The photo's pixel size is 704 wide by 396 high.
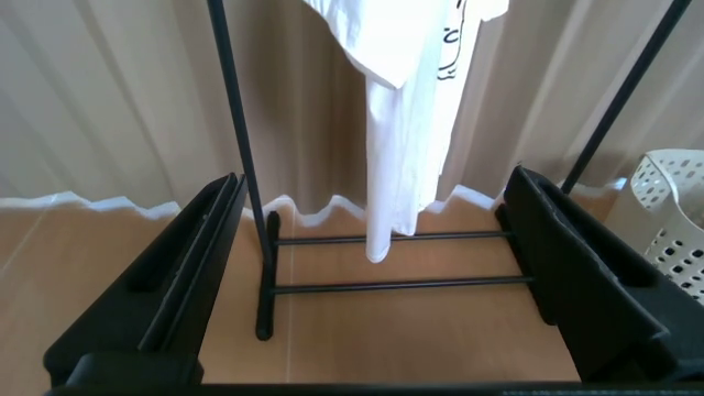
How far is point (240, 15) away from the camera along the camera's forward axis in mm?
767

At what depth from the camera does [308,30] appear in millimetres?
793

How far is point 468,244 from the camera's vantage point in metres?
1.116

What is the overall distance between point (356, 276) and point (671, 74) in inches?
39.05

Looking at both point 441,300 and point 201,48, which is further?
point 441,300

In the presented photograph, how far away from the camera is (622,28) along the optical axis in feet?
2.760

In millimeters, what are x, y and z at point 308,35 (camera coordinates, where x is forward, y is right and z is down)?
(801, -97, -367)

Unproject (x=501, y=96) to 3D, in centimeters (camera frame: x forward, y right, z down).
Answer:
(98.5, 41.3, -28.3)

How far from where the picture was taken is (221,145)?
1002mm

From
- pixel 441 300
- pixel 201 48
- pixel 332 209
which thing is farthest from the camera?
pixel 332 209

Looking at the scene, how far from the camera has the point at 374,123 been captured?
1.675 feet

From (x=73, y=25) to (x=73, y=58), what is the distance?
8.6 cm

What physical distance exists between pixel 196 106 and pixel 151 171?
30.4cm

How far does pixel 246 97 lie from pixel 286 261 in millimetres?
484

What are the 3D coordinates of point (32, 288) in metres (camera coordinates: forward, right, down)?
(1.006, -0.913, 0.258)

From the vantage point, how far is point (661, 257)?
2.691ft

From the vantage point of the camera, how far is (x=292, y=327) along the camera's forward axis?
3.065 feet

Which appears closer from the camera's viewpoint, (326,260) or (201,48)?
(201,48)

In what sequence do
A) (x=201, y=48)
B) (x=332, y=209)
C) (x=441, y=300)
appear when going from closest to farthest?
(x=201, y=48) < (x=441, y=300) < (x=332, y=209)

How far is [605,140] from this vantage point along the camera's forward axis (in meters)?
1.079

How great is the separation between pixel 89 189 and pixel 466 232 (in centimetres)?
121.8

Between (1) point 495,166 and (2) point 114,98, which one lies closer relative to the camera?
(2) point 114,98

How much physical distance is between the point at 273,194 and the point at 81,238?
636 millimetres
